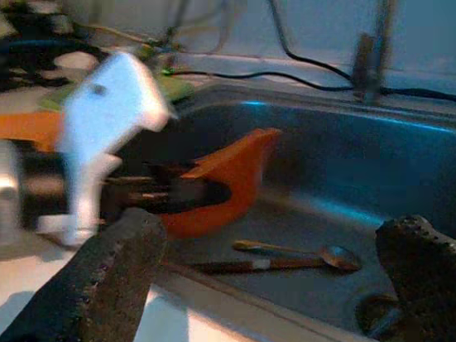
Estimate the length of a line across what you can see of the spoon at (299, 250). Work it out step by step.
Physical size ≈ 17.3 cm
Edges: (243, 240), (358, 261)
Size in pixels = √((358 − 243)² + (261 − 240)²) = 117 px
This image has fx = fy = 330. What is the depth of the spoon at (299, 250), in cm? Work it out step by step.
Depth = focal length × physical size / size in pixels = 330 × 17.3 / 117 = 48.8 cm
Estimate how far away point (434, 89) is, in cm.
49.8
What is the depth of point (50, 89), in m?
0.634
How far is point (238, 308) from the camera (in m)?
0.191
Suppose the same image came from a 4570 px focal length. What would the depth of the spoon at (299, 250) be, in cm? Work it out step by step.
Depth = focal length × physical size / size in pixels = 4570 × 17.3 / 117 = 675.7 cm
